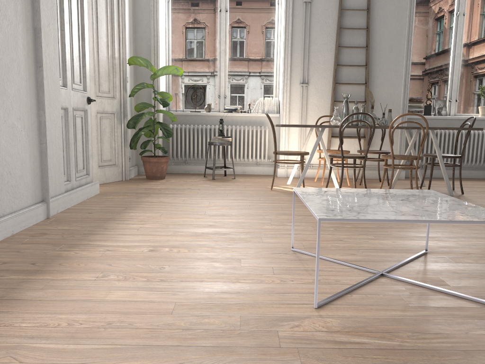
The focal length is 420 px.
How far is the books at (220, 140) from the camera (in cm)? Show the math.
Opposite edges: (210, 140), (232, 139)
Actual span ≈ 30.7 cm
Apparent span = √((232 − 210)² + (140 − 139)²) = 22 px
Distance from the camera = focal length × actual span ÷ apparent span = 420 × 30.7 ÷ 22 = 586.1 cm
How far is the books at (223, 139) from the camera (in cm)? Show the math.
Opposite edges: (212, 138), (231, 138)
Actual span ≈ 28.1 cm
Apparent span = 231 − 212 = 19 px
Distance from the camera = focal length × actual span ÷ apparent span = 420 × 28.1 ÷ 19 = 621.2 cm
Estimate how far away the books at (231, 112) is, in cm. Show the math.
Opposite edges: (224, 111), (239, 112)
Actual span ≈ 24.6 cm
Apparent span = √((239 − 224)² + (112 − 111)²) = 15 px
Distance from the camera = focal length × actual span ÷ apparent span = 420 × 24.6 ÷ 15 = 688.8 cm
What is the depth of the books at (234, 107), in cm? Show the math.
Opposite edges: (224, 106), (242, 106)
Actual span ≈ 27.7 cm
Apparent span = 242 − 224 = 18 px
Distance from the camera = focal length × actual span ÷ apparent span = 420 × 27.7 ÷ 18 = 646.3 cm
